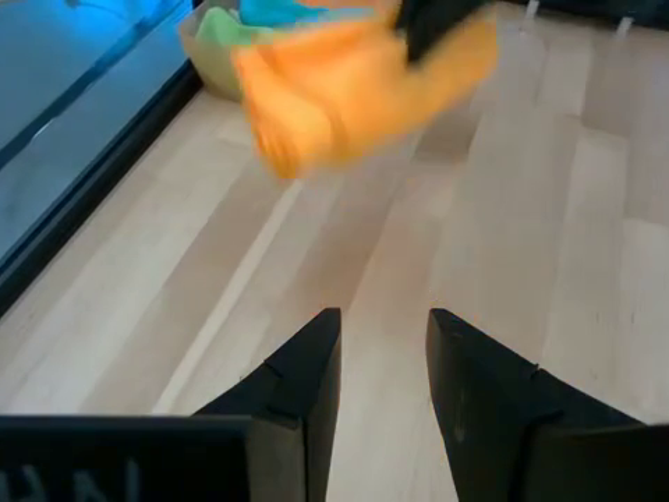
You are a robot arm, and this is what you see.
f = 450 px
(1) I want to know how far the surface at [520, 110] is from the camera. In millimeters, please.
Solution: 448 mm.
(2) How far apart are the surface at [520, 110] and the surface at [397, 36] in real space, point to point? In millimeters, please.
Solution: 233 mm.
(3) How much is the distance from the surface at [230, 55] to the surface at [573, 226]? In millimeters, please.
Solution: 342 mm.
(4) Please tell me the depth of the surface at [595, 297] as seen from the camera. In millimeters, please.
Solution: 333 mm.
